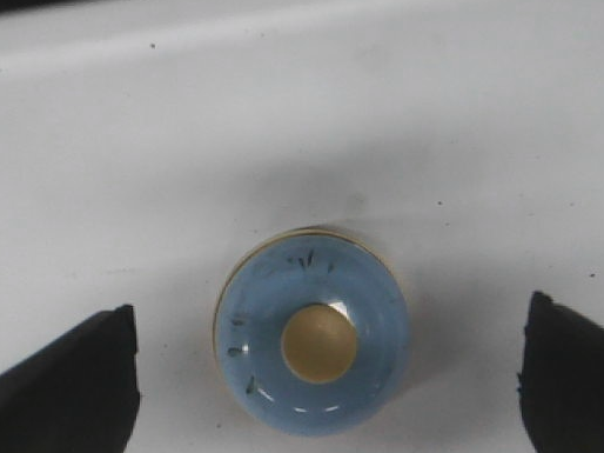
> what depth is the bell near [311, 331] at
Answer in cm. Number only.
16
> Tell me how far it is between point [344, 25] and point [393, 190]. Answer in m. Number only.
0.06
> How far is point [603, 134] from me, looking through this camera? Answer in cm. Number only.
20
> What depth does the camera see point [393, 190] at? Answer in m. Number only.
0.20
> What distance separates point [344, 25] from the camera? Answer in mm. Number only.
204
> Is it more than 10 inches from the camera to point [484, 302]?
nope
